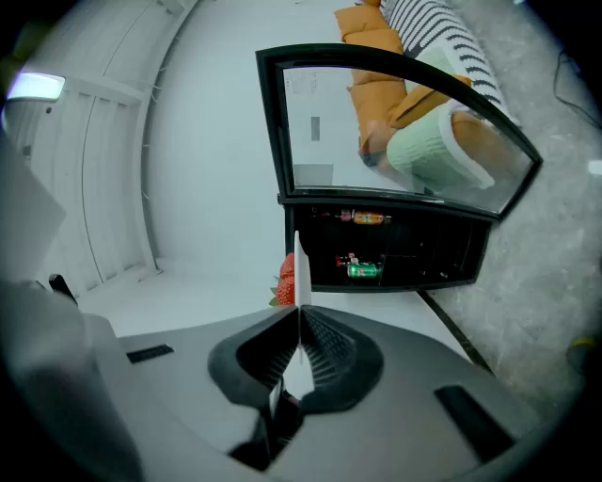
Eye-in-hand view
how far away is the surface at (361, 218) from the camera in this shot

Approximately 521 mm.

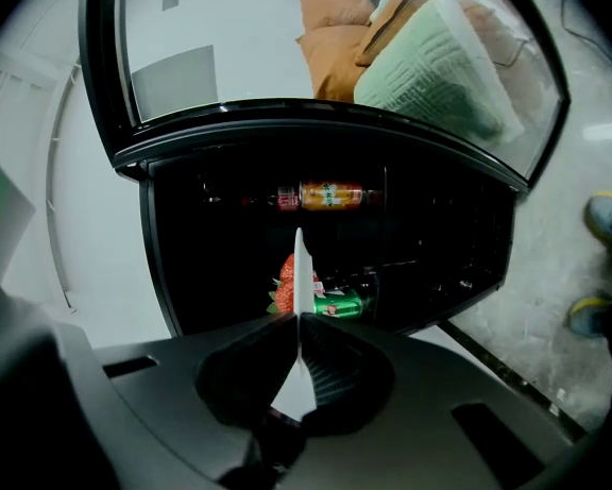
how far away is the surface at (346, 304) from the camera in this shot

Approximately 307 mm.

